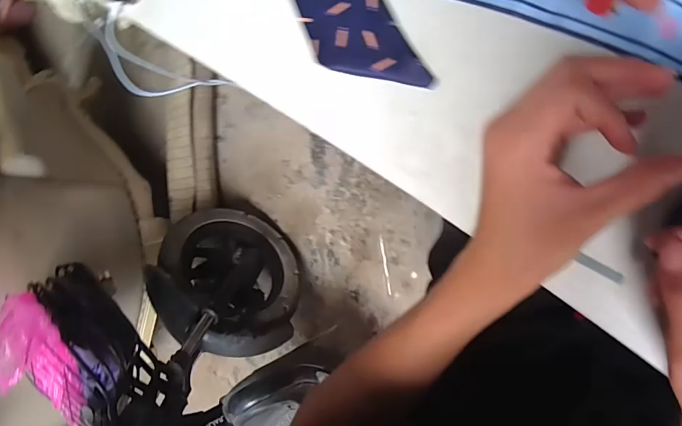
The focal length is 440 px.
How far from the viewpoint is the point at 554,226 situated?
0.195 metres

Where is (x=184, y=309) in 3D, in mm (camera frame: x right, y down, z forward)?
(-345, 191, 900)

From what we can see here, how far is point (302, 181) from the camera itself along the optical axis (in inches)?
47.62

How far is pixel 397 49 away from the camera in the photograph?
0.298m

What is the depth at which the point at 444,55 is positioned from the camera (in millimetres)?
289

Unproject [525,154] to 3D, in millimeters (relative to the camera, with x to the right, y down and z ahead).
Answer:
(84, -29, 193)

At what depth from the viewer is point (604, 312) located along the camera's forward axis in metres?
0.253

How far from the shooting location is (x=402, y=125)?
0.304 m

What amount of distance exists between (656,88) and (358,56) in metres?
0.204

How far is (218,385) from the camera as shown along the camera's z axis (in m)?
1.393

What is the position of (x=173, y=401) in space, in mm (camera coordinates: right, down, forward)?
(-358, 355, 795)

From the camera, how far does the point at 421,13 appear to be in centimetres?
29.1

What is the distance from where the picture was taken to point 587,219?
0.614 feet
